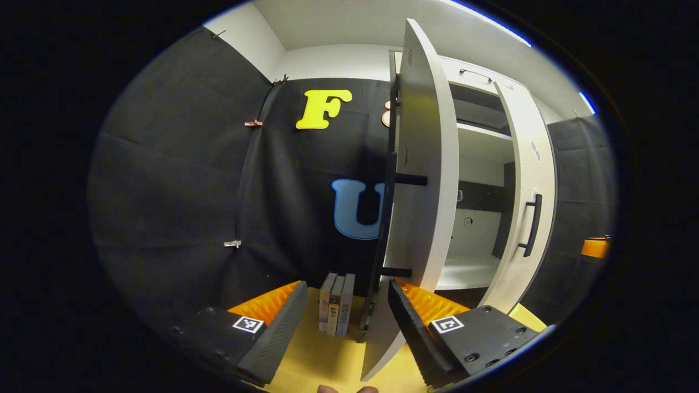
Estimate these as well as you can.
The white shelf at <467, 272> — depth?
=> 40.4 centimetres
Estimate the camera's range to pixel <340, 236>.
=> 81.5 centimetres
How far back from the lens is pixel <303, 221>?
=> 83.5 centimetres
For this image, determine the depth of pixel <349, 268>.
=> 80.3 centimetres
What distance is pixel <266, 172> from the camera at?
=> 81.8 centimetres
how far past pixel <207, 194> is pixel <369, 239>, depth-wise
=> 23.2 centimetres
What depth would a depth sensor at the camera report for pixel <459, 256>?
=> 56.8 centimetres
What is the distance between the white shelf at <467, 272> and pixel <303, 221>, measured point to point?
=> 73.7 centimetres
